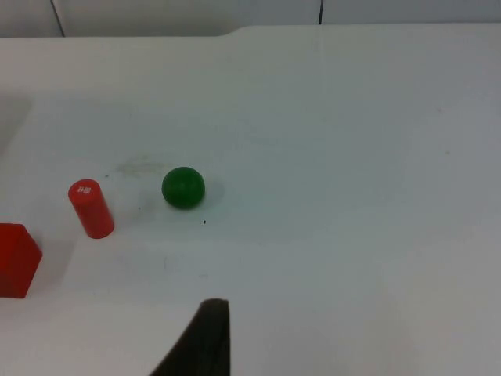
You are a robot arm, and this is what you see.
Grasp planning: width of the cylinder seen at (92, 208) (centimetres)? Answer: Maybe 2.8 centimetres.
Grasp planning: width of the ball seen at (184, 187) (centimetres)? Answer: Maybe 4.4 centimetres.
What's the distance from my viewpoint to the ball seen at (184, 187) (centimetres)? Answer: 47.3 centimetres from the camera.
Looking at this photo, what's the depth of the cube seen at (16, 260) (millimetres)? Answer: Roughly 415 millimetres.
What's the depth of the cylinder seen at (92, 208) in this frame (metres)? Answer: The depth is 0.439 metres.
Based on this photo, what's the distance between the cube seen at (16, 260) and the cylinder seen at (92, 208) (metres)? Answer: roughly 0.076 metres
